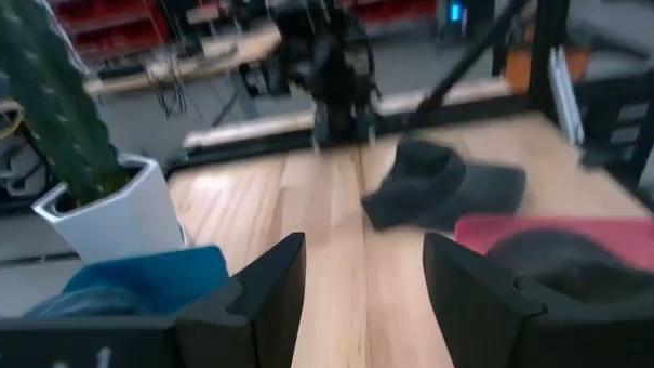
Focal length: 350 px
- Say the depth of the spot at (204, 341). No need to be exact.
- The camera is 42 millimeters from the spot at (204, 341).
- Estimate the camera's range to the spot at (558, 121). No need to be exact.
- It's about 602 millimeters away.
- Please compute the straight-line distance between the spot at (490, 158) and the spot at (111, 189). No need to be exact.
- Roughly 549 millimeters in a straight line.
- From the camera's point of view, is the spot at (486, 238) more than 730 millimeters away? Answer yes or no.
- no
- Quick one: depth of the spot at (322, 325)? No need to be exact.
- It's about 374 millimeters away.
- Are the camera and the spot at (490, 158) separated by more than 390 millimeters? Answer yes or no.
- yes
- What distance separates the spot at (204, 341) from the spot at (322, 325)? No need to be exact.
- They're about 358 millimeters apart.
